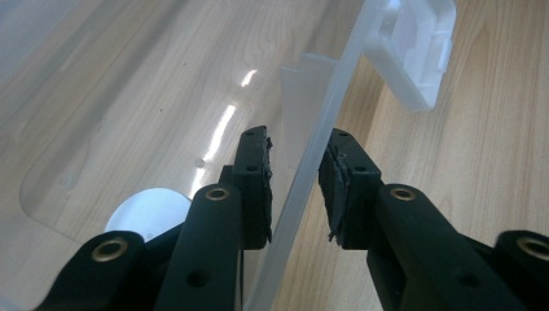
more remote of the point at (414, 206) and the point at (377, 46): the point at (377, 46)
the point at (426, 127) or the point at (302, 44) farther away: the point at (302, 44)
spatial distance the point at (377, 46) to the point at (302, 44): 12.0 cm
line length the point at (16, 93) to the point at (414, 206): 28.0 cm
